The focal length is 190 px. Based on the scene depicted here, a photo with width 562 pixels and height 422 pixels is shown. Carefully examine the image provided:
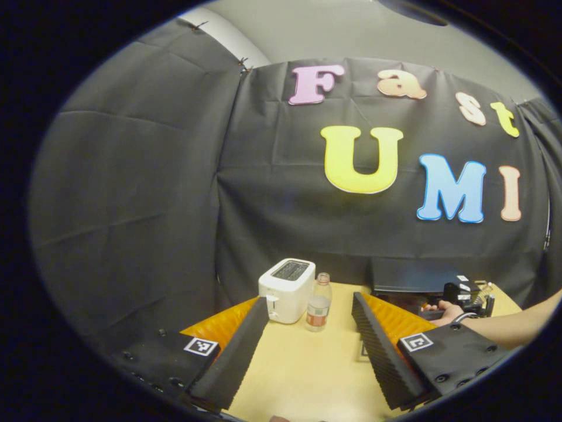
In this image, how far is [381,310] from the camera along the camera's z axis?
100mm

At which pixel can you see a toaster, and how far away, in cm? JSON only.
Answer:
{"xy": [287, 290], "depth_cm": 46.8}

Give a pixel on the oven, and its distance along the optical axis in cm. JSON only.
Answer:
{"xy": [415, 281], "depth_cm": 38.6}

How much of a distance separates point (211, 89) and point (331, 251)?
3.402ft

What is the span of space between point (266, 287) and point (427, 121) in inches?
38.67

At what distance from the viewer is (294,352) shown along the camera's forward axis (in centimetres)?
36.4

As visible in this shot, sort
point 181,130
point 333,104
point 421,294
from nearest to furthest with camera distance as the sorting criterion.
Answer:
1. point 421,294
2. point 181,130
3. point 333,104

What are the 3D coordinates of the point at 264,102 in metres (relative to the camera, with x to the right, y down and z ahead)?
(-0.105, -0.634, 0.823)

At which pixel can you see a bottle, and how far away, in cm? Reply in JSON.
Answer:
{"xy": [318, 303], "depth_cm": 43.1}

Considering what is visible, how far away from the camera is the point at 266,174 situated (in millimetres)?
827

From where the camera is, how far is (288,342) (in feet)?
1.338

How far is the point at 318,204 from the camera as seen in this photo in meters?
0.759

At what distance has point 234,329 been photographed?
0.093 metres

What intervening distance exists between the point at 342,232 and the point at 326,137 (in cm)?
46.4

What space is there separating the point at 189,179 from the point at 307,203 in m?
0.500

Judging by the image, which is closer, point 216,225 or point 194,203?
point 194,203

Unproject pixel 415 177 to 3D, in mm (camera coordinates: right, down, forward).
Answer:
(533, -156, 601)

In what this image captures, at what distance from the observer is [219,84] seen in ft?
2.368

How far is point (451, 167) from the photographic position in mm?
530

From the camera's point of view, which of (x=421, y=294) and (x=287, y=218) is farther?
(x=287, y=218)

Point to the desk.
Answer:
(309, 375)
